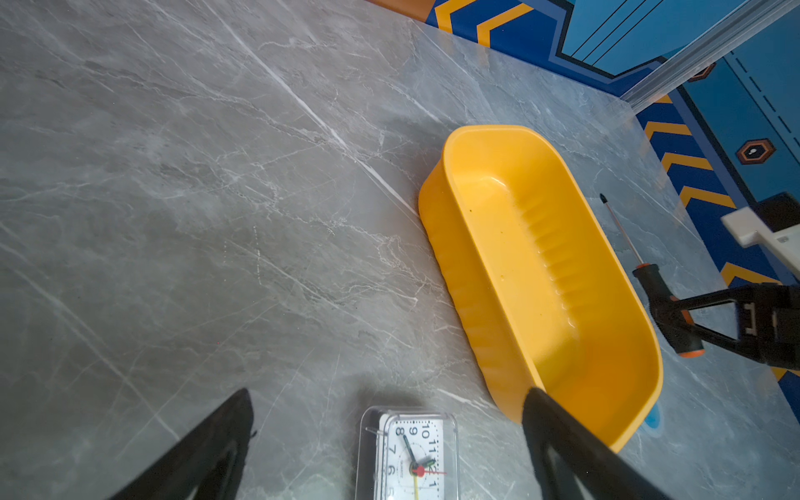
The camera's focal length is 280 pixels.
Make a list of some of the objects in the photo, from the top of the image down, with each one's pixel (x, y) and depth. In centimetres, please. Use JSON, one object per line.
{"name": "yellow plastic bin", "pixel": [542, 298], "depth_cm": 29.7}
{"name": "clear square clock", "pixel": [405, 453], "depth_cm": 17.0}

